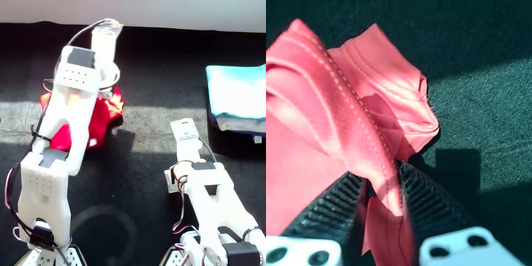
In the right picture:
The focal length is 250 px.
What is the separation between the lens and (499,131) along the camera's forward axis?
0.620ft

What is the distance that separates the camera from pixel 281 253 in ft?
0.243

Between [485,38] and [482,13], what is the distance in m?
0.017

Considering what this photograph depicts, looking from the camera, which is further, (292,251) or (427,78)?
(427,78)

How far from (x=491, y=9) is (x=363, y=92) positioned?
4.21 inches

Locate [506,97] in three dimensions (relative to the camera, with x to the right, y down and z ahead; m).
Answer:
(0.080, -0.026, 0.184)

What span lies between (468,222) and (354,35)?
149 millimetres

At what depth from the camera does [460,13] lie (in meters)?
0.175

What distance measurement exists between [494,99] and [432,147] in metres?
0.058

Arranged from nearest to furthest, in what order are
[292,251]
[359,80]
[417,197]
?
[292,251] → [417,197] → [359,80]

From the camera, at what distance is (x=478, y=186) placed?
19.8 cm

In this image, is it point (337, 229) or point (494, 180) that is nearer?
point (337, 229)

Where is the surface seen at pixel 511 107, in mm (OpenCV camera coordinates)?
(84, -19, 186)

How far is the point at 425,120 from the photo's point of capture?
0.545 ft

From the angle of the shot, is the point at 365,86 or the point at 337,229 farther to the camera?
the point at 365,86

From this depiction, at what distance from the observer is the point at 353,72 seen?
6.27 inches

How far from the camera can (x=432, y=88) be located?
18.5cm

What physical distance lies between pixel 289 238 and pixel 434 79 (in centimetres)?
14.1

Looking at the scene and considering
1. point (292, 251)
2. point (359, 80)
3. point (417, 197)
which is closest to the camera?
point (292, 251)

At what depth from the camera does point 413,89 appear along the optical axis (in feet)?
0.534

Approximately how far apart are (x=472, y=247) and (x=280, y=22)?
18.9cm

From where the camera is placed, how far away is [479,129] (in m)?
0.189

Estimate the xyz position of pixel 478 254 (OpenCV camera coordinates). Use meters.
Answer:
(0.023, 0.035, 0.073)
